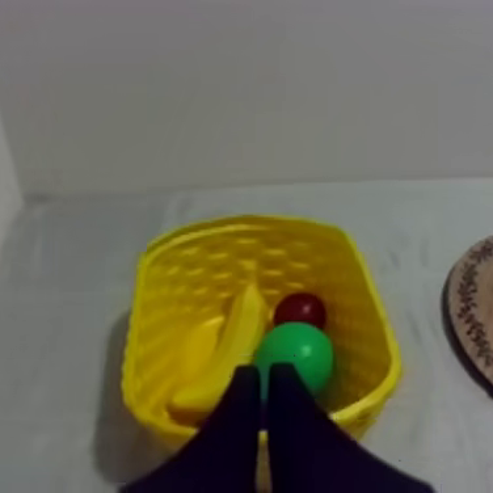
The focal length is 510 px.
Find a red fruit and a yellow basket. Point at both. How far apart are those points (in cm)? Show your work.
Red fruit: pixel (302, 307), depth ~ 44.2 cm
Yellow basket: pixel (295, 253), depth ~ 47.4 cm
Difference in the image plane ~ 4.7 cm
Depth difference = 47.4 - 44.2 = 3.2 cm
Total distance = sqrt(difference in the image plane**2 + depth difference**2) = sqrt(4.7**2 + 3.2**2) = 5.7 cm
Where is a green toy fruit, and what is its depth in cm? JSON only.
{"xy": [295, 345], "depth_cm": 38.0}
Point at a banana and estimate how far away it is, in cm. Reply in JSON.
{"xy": [194, 397], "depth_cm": 37.4}
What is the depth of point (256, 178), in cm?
71.1
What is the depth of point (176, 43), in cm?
60.0
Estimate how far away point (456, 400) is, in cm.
39.9
